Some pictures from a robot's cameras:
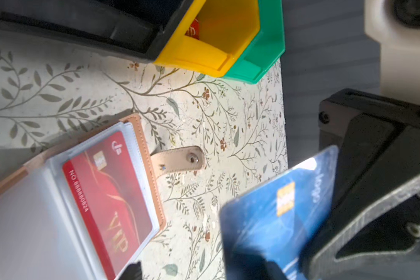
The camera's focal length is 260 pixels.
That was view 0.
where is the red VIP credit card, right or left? left
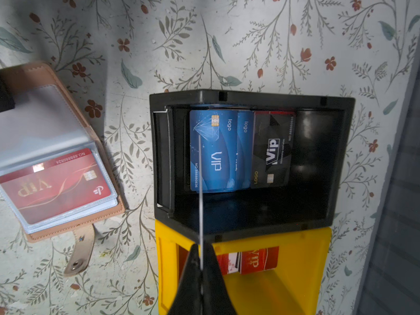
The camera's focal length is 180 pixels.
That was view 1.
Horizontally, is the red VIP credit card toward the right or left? left
